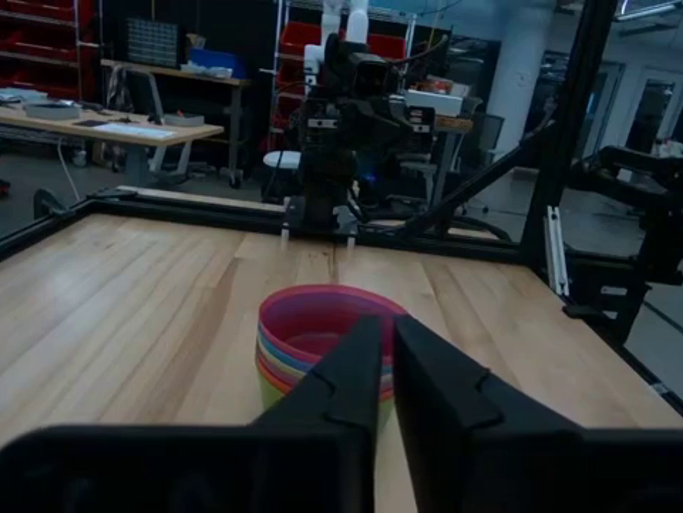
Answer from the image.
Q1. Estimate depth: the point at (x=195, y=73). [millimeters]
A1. ~3581 mm.

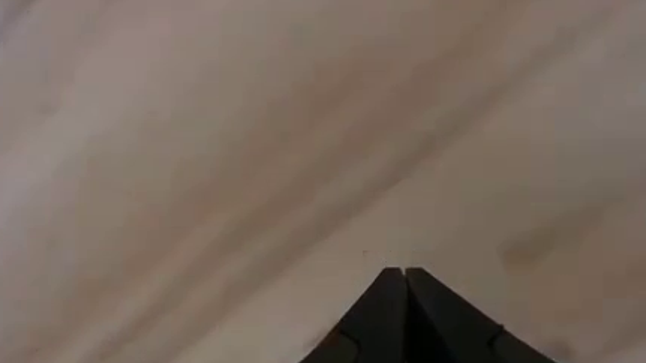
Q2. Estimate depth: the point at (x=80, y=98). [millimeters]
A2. ~159 mm.

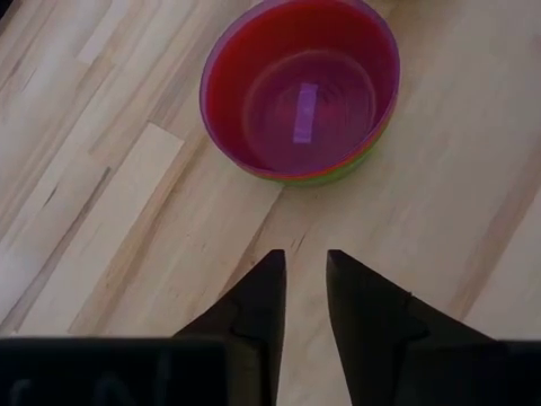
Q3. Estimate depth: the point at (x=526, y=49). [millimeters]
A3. ~238 mm.

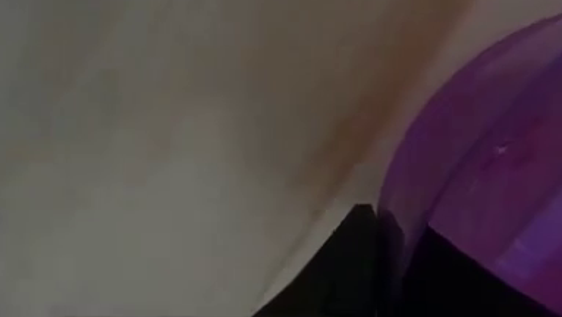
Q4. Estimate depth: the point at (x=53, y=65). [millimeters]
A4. ~104 mm.

